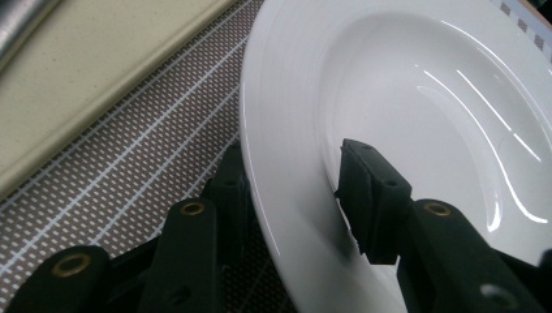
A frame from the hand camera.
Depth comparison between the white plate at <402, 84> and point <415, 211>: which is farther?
the white plate at <402, 84>
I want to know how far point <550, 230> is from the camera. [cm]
14.7 centimeters
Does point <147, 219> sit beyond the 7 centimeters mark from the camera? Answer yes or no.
yes
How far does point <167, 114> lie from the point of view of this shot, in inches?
4.2 inches
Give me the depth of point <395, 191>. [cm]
6.7 centimeters
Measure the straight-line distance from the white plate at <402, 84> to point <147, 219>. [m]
0.140 meters
